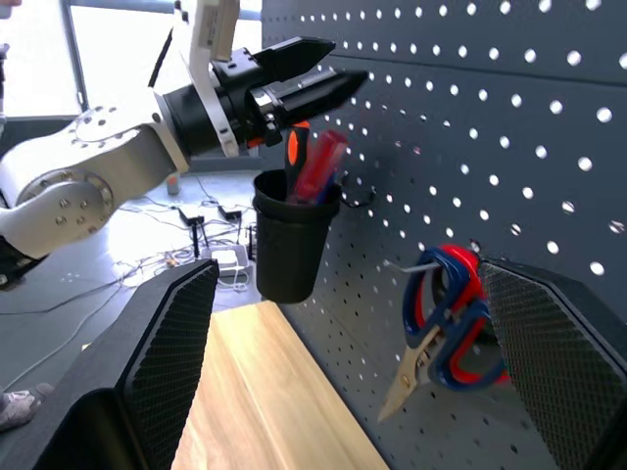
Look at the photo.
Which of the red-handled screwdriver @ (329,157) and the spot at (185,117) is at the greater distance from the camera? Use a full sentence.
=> Of the pair the red-handled screwdriver @ (329,157) and the spot at (185,117), the one farther out is the red-handled screwdriver @ (329,157).
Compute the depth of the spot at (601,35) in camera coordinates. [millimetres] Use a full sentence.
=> In this image, the depth of the spot at (601,35) is roughly 167 millimetres.
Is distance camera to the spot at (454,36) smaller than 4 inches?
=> No
